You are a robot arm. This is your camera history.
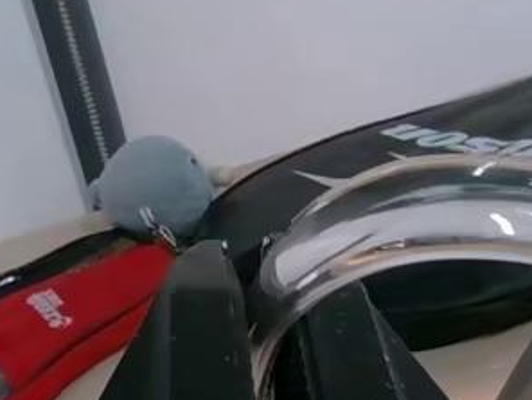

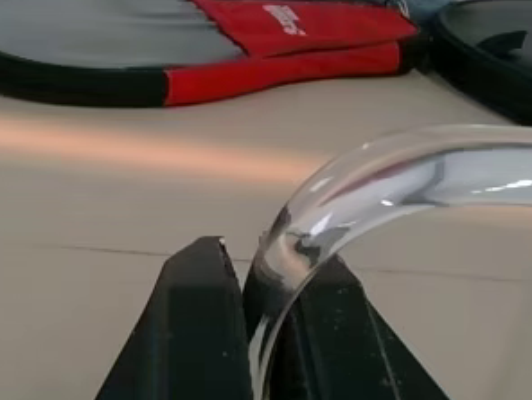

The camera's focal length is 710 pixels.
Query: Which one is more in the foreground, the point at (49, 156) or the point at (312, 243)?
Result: The point at (312, 243) is closest.
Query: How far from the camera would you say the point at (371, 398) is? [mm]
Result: Its depth is about 65 mm.
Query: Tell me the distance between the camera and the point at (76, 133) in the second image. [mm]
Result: The depth is 282 mm.
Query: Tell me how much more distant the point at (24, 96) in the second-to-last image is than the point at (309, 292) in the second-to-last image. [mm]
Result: By about 642 mm.
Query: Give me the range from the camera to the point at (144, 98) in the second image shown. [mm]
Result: The depth is 309 mm.
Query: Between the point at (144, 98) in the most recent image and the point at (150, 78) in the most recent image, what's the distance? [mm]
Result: That's roughly 9 mm.
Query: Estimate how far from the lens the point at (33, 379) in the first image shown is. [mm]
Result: It's about 326 mm away.
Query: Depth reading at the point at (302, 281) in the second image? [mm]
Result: It's roughly 75 mm from the lens.
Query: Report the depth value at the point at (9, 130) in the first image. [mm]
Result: 718 mm, roughly.
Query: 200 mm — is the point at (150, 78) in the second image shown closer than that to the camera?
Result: nope
